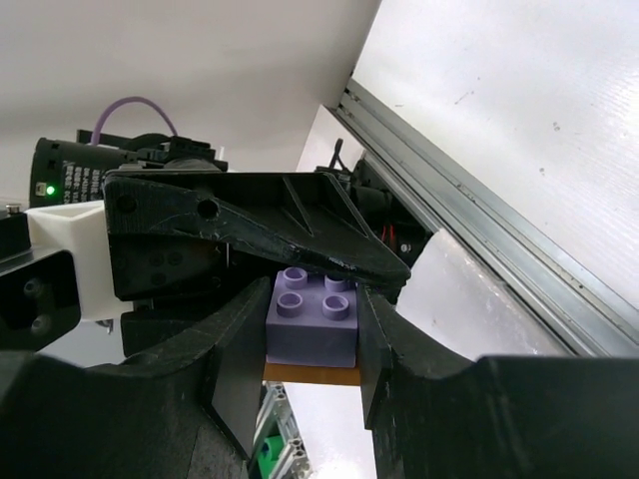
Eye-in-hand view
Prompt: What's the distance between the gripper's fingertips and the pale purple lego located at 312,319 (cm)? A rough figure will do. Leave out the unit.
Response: 2

